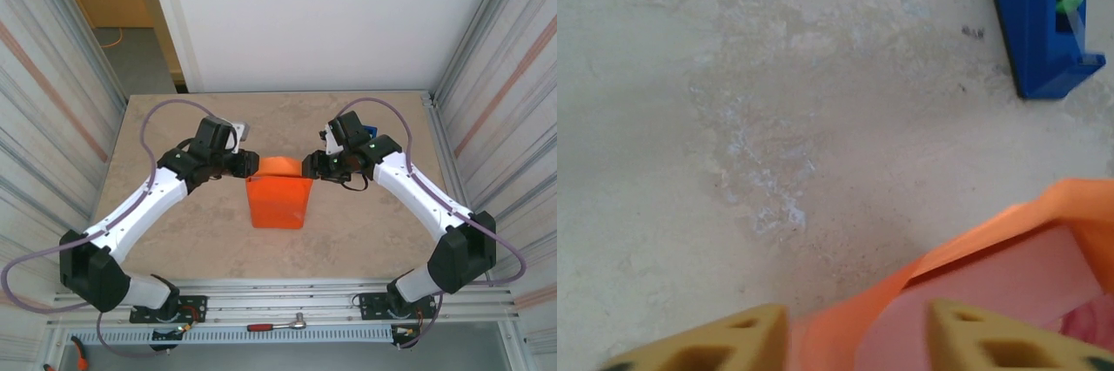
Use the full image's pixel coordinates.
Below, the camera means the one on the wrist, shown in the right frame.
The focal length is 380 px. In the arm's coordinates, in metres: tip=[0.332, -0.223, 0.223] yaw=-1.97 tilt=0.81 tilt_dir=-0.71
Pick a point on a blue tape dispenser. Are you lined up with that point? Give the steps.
Blue tape dispenser: pixel (1043, 20)
Spot straight below the gripper: (768, 305)
Gap right in the image ≈ 0.244 m
Gap up in the image ≈ 0.268 m
Image right, in the arm's axes = (cos(yaw), sin(yaw)) = (cos(-1.97), sin(-1.97)) = (-0.389, -0.921)
Image up, in the arm's axes = (-sin(yaw), cos(yaw)) = (0.921, -0.389)
Move = gap right · image right + gap up · image up = 0.244 · (-0.389, -0.921) + 0.268 · (0.921, -0.389) = (0.152, -0.329) m
New position = tip + move = (0.332, -0.223) + (0.152, -0.329) = (0.484, -0.552) m
Distance to move = √(0.152² + (-0.329)²) = 0.362 m
Lined up (within 0.02 m)? 0.362 ≥ 0.02, so no
